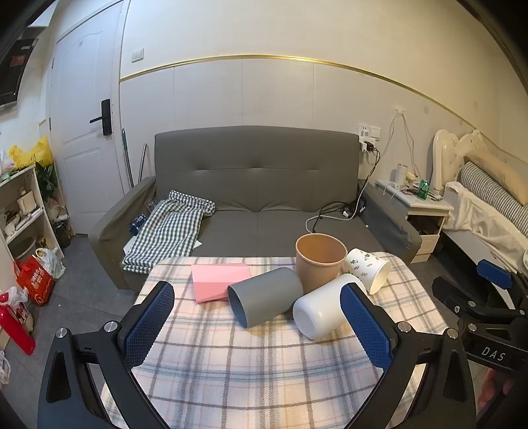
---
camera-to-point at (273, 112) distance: 1.007 metres
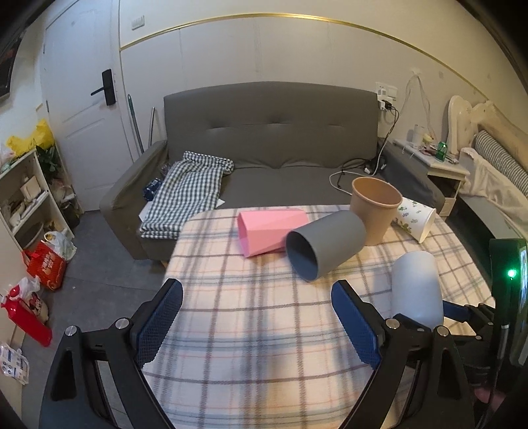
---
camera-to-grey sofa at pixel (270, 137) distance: 0.957 metres
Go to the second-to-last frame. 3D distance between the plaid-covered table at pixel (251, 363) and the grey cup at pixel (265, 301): 0.094 metres
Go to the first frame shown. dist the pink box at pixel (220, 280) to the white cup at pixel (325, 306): 0.162 metres
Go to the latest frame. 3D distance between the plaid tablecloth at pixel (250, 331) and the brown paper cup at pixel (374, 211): 0.233 metres
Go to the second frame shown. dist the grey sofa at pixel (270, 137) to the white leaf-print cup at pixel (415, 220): 0.831 metres
